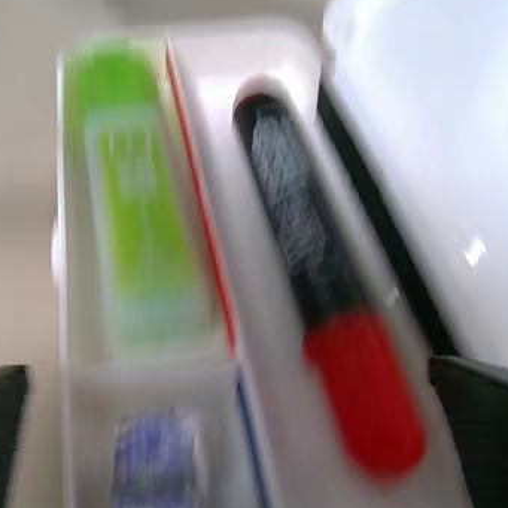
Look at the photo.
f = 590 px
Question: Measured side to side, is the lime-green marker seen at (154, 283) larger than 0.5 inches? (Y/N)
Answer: Y

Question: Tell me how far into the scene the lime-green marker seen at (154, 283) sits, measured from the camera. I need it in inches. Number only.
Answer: 5.8

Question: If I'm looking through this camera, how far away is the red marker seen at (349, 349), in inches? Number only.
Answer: 5.2

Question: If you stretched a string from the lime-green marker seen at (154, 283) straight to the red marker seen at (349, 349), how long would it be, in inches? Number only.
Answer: 2.0

